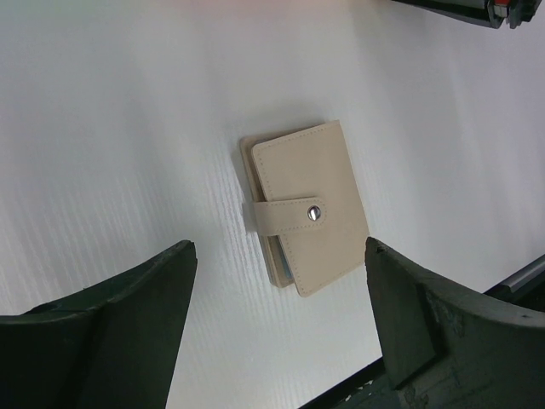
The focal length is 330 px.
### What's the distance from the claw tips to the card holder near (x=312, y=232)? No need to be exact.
The gap between the jaw tips and the card holder near (x=312, y=232) is about 8 centimetres.

